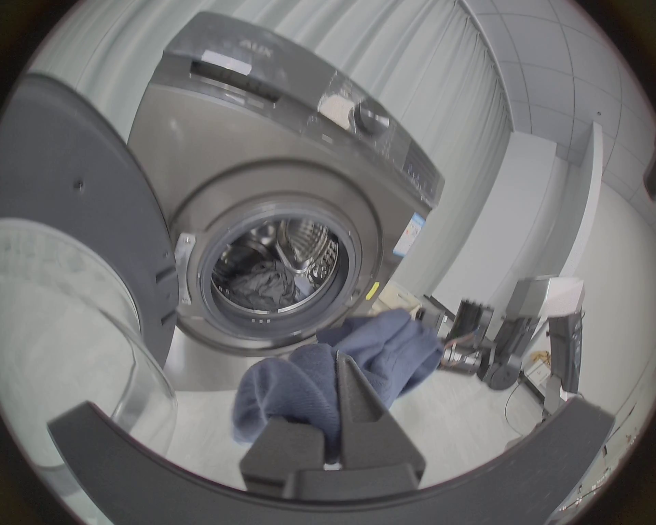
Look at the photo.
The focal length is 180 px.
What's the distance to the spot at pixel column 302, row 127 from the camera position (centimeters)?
19.7
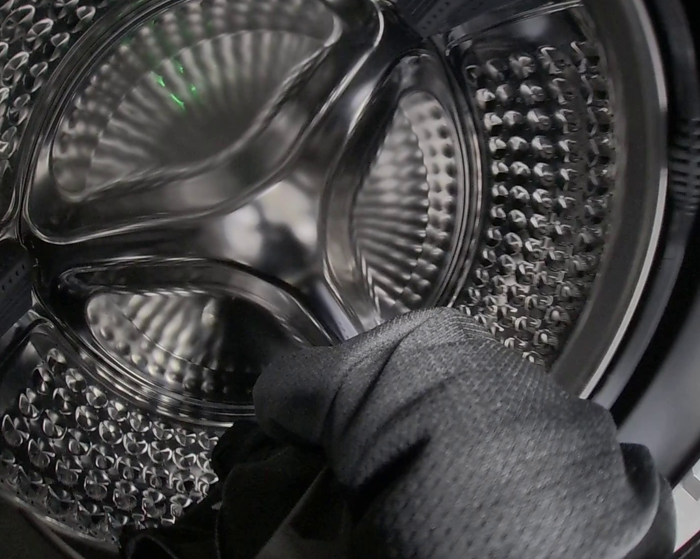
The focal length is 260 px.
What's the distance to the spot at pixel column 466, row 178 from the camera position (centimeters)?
29.5
